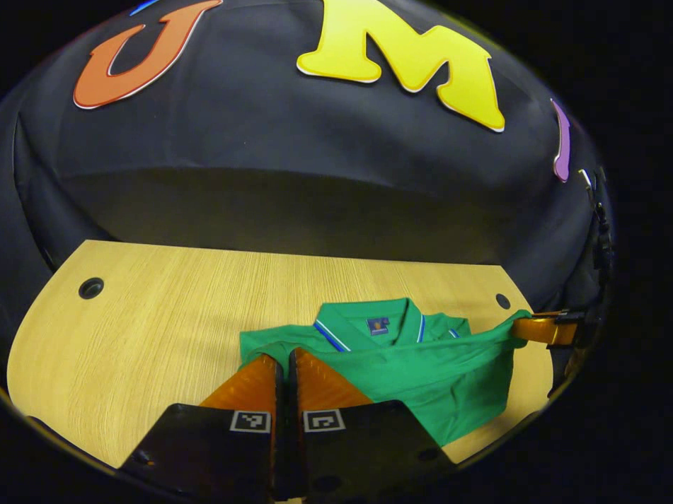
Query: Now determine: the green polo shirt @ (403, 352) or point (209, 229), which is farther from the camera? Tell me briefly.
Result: Point (209, 229), it's more distant.
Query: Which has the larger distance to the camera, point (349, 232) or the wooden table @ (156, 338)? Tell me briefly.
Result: Point (349, 232) is further.
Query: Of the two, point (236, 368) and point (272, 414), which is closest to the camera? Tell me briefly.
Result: Looks like point (272, 414).
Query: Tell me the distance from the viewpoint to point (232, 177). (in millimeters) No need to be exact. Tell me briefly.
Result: 273 millimetres from the camera.
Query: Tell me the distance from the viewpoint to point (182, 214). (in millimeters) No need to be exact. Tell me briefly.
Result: Close to 296 millimetres.
